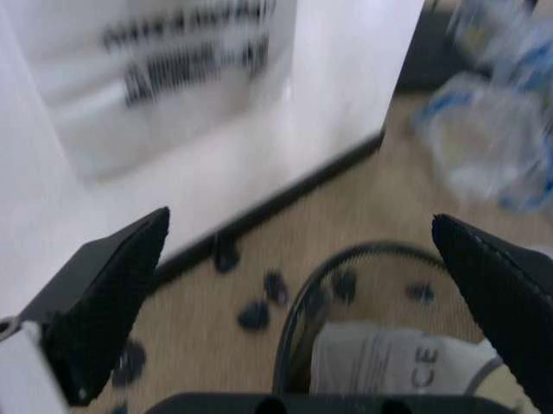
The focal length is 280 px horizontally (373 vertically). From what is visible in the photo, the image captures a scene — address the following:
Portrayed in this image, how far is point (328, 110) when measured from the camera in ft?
1.819

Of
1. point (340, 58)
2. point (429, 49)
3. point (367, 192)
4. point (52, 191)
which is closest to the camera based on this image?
point (52, 191)

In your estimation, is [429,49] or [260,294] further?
[429,49]

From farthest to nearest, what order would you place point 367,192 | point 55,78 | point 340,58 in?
1. point 367,192
2. point 340,58
3. point 55,78

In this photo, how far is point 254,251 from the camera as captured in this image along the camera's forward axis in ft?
1.820

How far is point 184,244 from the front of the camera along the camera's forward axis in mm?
486

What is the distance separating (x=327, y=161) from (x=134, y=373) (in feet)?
1.628

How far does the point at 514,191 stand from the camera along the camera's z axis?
679 millimetres

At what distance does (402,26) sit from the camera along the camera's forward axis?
0.565m

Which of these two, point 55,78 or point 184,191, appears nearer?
point 55,78

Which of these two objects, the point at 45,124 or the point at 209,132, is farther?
the point at 209,132

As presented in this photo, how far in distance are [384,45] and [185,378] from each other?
58.4cm

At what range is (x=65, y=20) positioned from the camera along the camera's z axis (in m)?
0.224

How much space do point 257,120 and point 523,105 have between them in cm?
63.8

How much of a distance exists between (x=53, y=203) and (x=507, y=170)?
0.876 m

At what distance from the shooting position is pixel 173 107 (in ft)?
1.087

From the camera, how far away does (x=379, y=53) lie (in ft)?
1.850

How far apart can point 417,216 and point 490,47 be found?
2.127 ft

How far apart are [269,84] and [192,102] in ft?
0.391

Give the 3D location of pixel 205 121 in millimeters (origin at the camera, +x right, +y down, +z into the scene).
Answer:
(-94, -89, 376)

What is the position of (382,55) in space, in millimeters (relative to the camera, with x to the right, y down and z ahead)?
(223, -239, 576)

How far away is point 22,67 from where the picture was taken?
0.748ft

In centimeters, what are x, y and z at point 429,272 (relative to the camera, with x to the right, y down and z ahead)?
(31.9, 9.9, 57.3)
